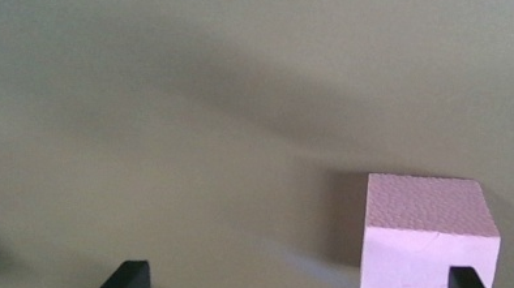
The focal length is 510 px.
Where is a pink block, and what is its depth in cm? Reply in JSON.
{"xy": [429, 226], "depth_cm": 22.5}
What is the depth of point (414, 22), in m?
0.253
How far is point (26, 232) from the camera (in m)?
0.315
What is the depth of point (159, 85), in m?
0.277
